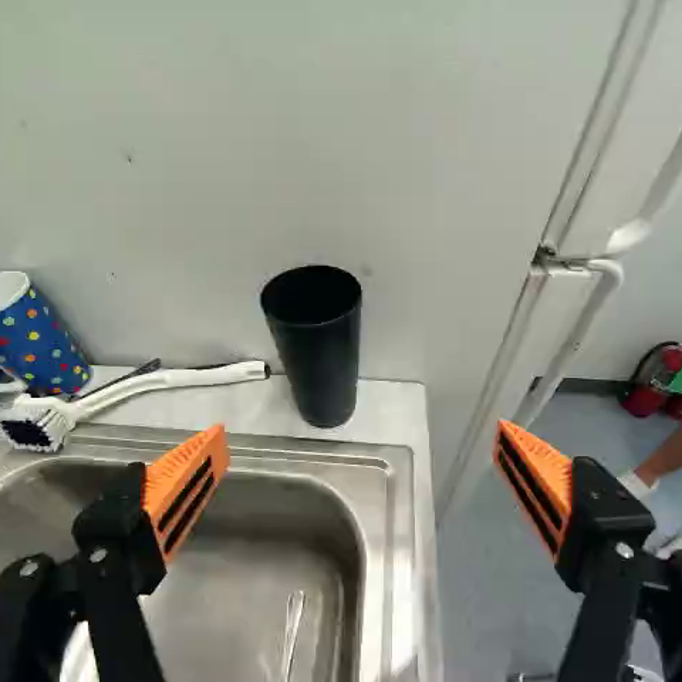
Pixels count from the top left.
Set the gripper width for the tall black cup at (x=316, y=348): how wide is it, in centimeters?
Roughly 7.5 centimeters.

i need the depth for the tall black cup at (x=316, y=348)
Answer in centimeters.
29.1 centimeters or so.

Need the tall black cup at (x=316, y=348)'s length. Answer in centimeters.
I make the tall black cup at (x=316, y=348) about 17.7 centimeters.

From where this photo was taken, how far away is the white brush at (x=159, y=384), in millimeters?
The white brush at (x=159, y=384) sits about 430 millimeters away.

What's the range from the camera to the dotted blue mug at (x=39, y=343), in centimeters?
I'd say 37.5 centimeters.

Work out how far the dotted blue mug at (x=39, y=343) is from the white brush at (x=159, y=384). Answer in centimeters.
My estimate is 12.9 centimeters.

